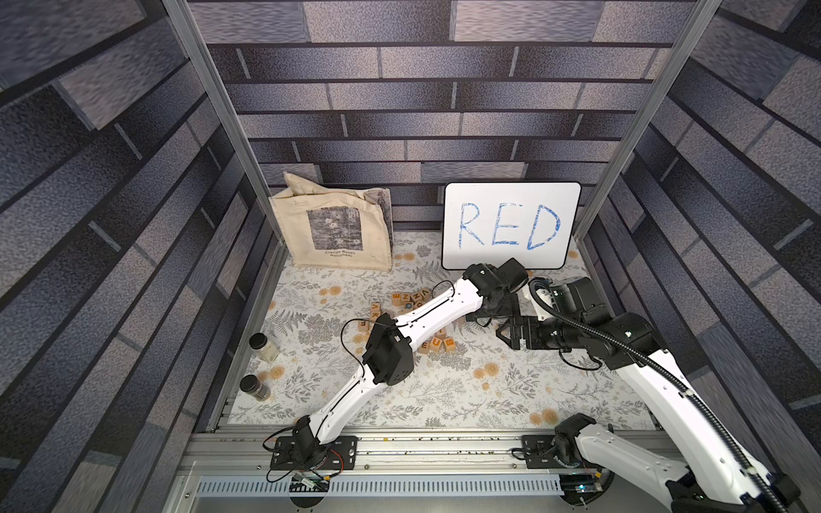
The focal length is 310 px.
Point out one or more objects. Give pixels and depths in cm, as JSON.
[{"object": "beige canvas tote bag", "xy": [319, 225], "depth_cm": 100.8}]
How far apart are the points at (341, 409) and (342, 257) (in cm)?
57.7
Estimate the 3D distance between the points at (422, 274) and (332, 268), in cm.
32.8
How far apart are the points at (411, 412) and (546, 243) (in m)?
0.66
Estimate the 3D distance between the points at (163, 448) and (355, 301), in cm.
57.8
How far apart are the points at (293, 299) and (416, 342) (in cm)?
62.6
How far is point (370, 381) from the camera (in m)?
0.61
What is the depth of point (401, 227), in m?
1.27
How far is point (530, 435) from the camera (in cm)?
80.9
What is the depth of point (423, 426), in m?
0.80
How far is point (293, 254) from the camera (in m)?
1.09
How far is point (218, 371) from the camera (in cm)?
88.3
